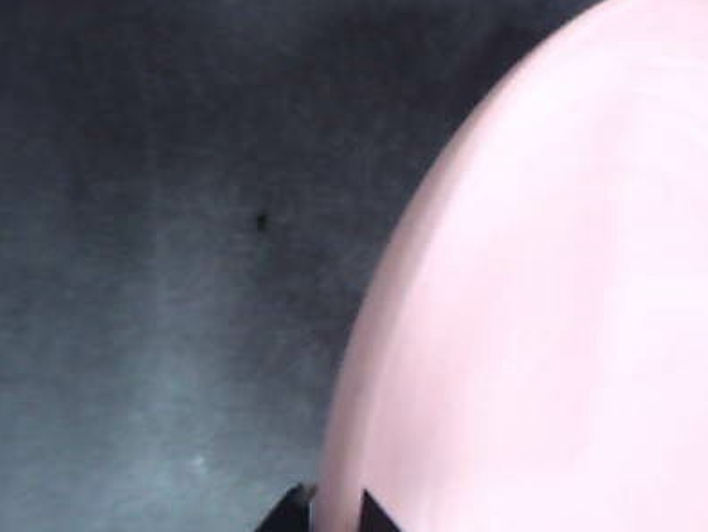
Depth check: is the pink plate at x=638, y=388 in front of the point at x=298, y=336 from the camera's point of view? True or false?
True
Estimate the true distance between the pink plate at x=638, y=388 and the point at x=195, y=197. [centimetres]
13.1 centimetres
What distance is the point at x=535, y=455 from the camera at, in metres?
0.148 metres
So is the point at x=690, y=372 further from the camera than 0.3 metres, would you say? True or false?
False
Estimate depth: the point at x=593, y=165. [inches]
6.4 inches
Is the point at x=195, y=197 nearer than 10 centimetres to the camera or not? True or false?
False
